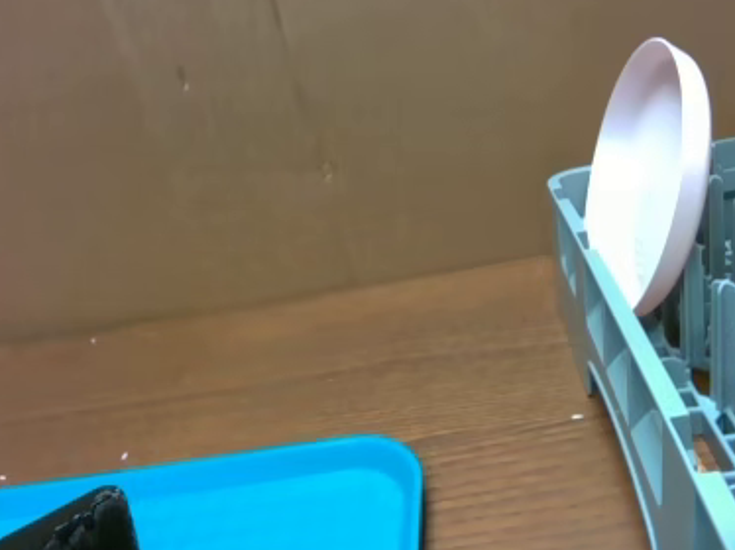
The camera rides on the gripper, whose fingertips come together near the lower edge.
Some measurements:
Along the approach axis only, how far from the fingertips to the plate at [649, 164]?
14.4 in ahead.
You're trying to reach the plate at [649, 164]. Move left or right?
For the plate at [649, 164], it's right.
